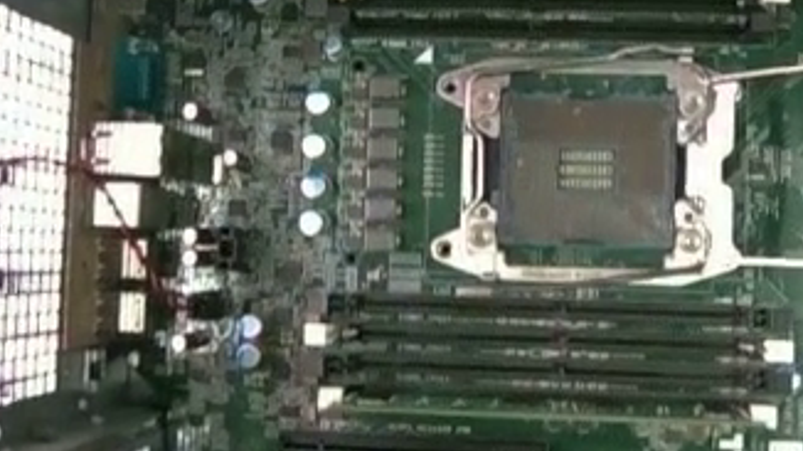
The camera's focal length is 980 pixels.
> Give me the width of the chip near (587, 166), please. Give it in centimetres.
~5.9 cm
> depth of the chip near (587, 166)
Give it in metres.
~0.324 m
